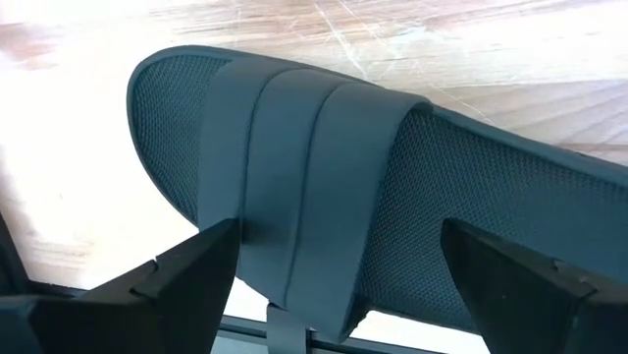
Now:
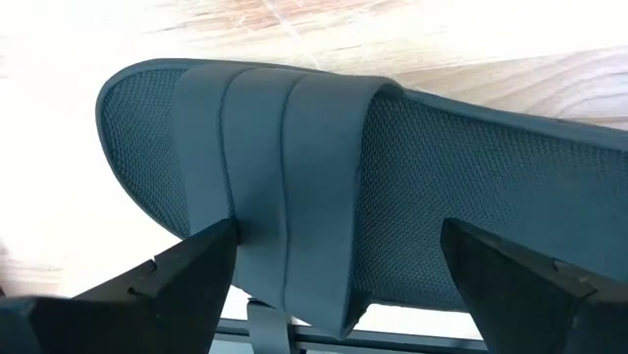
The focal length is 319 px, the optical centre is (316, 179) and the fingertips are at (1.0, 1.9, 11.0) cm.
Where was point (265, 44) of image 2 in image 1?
[313, 48]
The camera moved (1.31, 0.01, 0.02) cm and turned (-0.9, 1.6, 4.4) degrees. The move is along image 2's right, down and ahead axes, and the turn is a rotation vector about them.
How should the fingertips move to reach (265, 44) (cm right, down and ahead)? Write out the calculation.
Same point in image 1: (313, 48)
Lens distortion: small
With the camera's turn undone = (313, 48) rotated by (0.9, -1.6, -4.4) degrees = (294, 43)
Disparity in x = 294 − 265 = 29 px
Pixels from centre = 294 − 316 = -22 px
Depth = (focal length × move right − pixels from centre × move ahead) ÷ disparity = (319 × 1.31 − (-22) × 0.02) ÷ 29 = (417.89 − (-0.44)) ÷ 29 = 418.33 ÷ 29 = 14.4 cm
Right of the camera = (x − centre x) × depth ÷ focal length = (265 − 316) × 14.4 ÷ 319 = -2.3 cm
Down from the camera = (y − centre y) × depth ÷ focal length = (44 − 179) × 14.4 ÷ 319 = -6.1 cm
From the fingertips = (right, down, depth) − fingertips = (-2.3, -6.1, 14.4) − (1.0, 1.9, 11.0) = (-3.3, -8.0, 3.4) cm
Between the fingers? no
